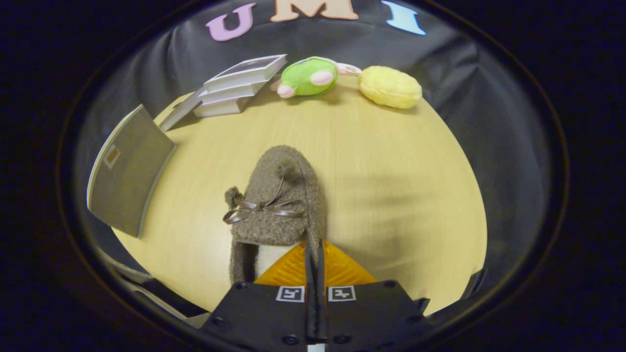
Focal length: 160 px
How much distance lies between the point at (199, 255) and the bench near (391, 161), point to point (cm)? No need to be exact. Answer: The distance is about 36 cm.
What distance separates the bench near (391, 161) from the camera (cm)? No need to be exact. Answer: It's 25 cm away.
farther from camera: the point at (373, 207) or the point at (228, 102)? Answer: The point at (228, 102).
